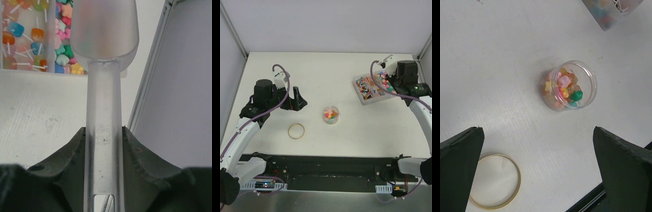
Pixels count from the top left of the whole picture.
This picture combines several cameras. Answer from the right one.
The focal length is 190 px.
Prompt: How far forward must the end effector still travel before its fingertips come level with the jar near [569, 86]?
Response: Close to 16.1 cm.

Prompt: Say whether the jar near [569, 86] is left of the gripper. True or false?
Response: False

